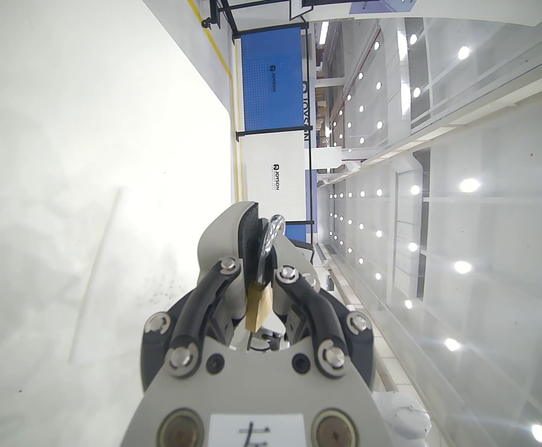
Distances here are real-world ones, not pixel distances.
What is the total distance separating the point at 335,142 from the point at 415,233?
4.123 metres

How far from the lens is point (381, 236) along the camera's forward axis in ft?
18.257

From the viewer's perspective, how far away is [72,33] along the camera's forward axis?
16.7cm

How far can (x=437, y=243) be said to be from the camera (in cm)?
384.0

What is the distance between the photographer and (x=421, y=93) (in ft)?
12.994

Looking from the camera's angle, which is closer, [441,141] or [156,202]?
[156,202]

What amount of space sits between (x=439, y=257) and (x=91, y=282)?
5.141 meters

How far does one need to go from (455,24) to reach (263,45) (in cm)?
337.3

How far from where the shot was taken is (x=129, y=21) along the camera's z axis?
0.234 meters

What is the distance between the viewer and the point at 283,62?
2.897 metres

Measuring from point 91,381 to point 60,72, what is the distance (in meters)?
0.314

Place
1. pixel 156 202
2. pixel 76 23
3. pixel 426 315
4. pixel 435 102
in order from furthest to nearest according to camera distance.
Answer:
pixel 426 315, pixel 435 102, pixel 156 202, pixel 76 23

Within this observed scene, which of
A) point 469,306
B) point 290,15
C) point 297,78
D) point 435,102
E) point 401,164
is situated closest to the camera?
point 290,15

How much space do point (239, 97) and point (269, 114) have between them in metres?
0.532

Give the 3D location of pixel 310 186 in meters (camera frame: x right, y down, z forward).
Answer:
(0.728, -0.586, 3.119)

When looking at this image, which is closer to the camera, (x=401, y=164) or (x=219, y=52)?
(x=219, y=52)

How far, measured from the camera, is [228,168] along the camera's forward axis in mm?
663

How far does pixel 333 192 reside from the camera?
728.4 centimetres

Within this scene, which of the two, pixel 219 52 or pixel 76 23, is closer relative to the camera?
pixel 76 23

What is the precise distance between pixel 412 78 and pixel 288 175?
389.5cm

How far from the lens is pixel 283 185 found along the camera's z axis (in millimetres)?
3173

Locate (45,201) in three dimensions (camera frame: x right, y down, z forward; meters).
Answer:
(-0.188, -0.020, 0.163)

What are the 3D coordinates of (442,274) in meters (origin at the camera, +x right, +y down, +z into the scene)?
(3.475, 0.979, 3.746)
